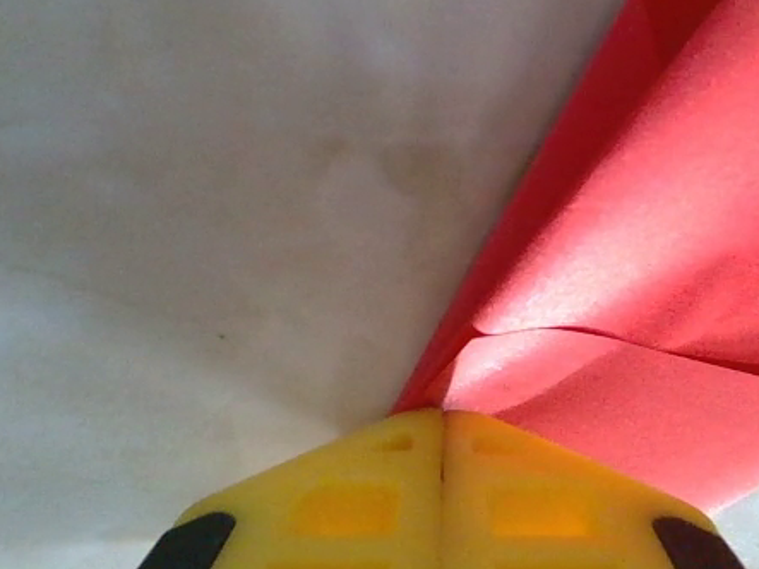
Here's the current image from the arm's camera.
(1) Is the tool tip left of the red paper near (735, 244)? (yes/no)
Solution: yes
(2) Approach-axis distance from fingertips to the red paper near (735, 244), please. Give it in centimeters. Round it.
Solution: 1
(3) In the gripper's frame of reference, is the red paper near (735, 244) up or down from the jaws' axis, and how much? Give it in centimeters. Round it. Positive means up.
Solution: 3
